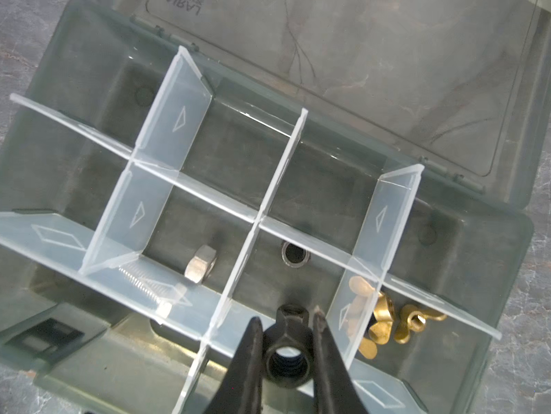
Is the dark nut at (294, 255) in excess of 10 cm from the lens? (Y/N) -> Y.
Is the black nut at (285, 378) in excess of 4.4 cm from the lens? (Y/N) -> Y.
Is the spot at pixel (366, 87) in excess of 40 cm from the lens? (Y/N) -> N.
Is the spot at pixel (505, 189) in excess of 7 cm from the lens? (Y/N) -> Y.
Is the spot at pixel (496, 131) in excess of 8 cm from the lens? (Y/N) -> Y.
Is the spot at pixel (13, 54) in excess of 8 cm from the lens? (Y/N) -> Y.
